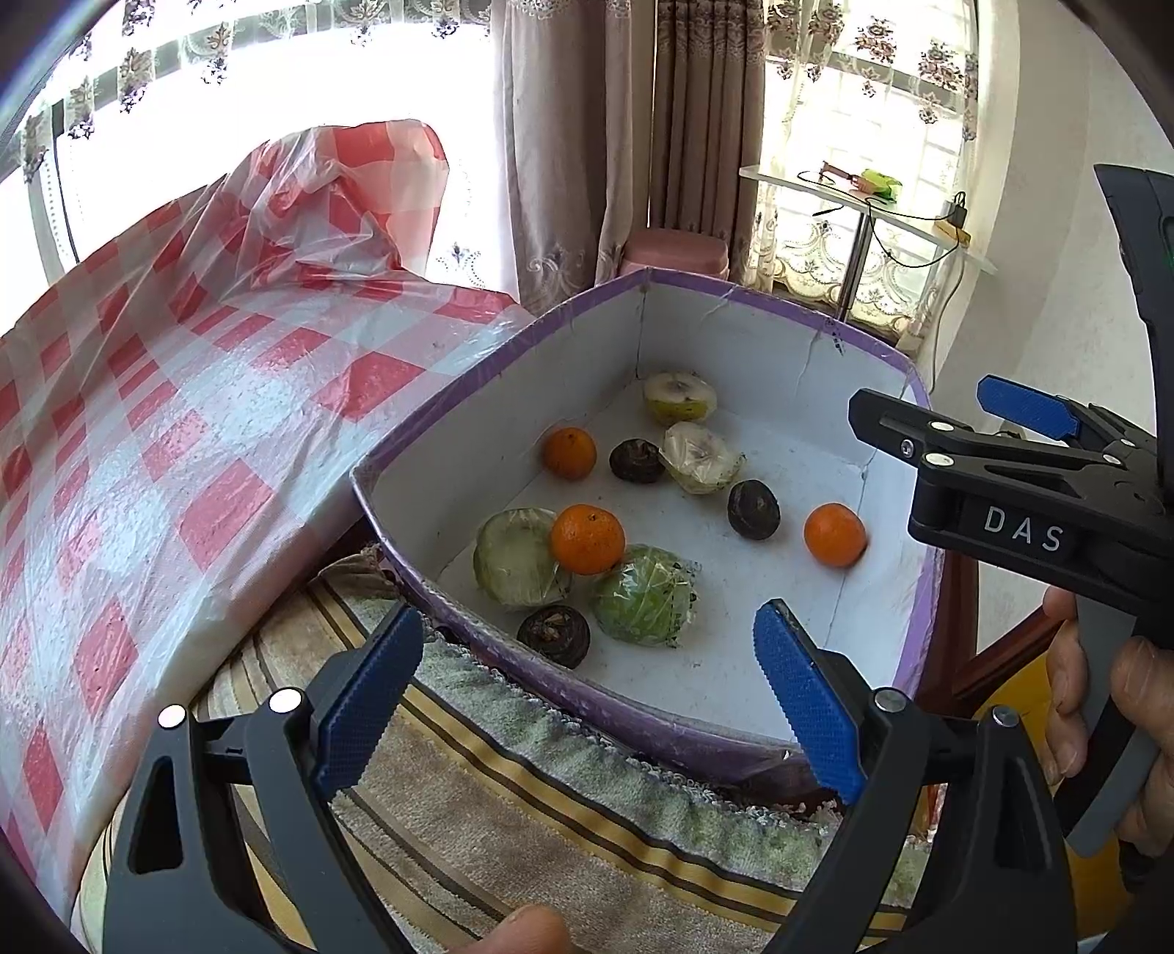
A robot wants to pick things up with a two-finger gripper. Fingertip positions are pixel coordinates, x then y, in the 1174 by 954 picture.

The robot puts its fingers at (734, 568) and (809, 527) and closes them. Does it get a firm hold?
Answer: No

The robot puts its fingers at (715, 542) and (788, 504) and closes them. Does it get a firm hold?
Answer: Yes

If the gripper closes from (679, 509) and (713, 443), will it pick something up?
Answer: Yes

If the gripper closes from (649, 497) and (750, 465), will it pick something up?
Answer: Yes

